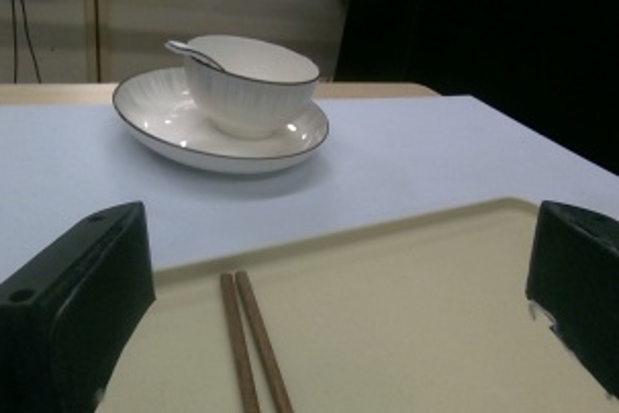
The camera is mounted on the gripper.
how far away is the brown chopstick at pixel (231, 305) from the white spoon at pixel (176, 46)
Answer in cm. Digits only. 19.5
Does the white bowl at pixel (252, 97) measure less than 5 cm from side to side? no
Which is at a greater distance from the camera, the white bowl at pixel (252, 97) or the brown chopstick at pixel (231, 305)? white bowl
